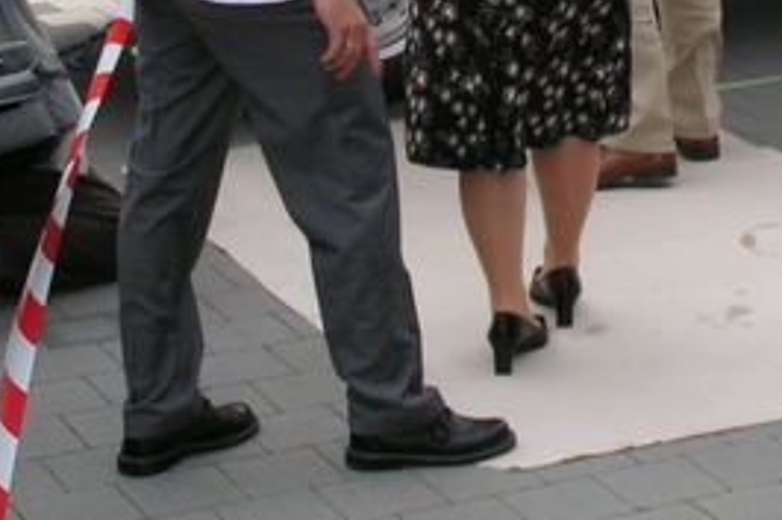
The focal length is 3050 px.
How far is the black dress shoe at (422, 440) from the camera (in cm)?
507.1
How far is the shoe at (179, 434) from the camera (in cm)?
514.2
